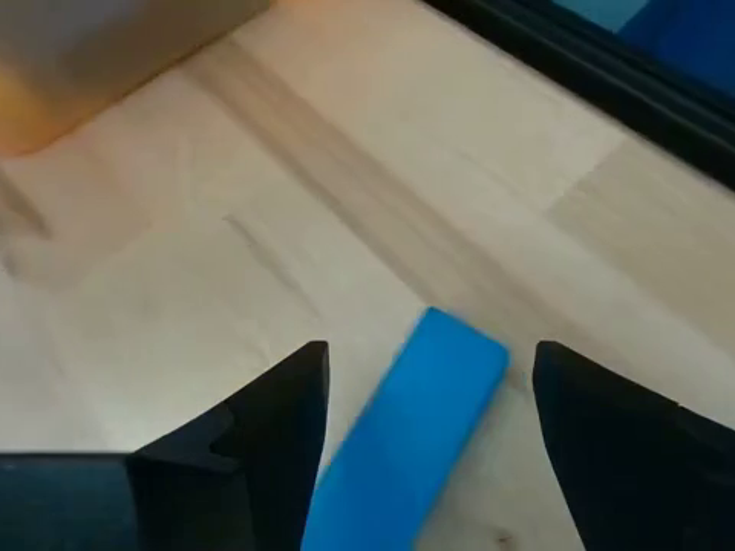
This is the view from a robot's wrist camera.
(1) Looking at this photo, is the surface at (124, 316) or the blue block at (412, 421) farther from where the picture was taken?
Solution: Farther: the surface at (124, 316)
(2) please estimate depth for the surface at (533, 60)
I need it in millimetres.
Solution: It's about 186 millimetres away.
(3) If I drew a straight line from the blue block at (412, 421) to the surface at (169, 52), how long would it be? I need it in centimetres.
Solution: Around 17 centimetres.
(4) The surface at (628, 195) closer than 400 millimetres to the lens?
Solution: yes
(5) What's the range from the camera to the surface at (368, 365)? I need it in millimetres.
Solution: Estimated at 140 millimetres.
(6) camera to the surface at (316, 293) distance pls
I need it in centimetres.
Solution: The surface at (316, 293) sits about 15 centimetres away.
